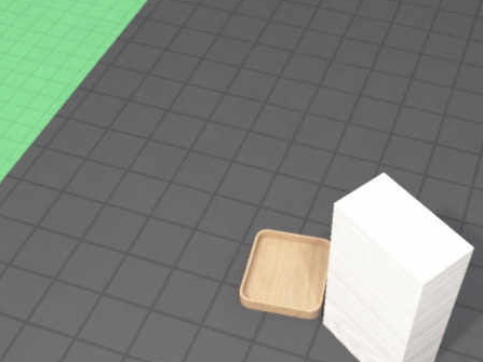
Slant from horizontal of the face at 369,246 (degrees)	90
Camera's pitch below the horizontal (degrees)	47
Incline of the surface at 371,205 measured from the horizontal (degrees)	0
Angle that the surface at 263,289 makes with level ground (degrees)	0
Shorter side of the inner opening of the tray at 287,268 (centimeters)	6
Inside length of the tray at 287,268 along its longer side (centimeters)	6
